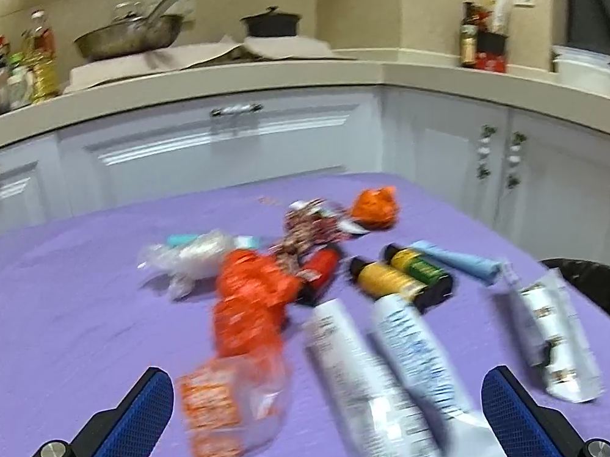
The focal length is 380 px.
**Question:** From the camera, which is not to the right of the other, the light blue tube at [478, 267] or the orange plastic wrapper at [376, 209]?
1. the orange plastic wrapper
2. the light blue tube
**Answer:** 1.

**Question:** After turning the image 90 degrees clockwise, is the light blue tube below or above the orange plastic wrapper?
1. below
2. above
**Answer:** 1.

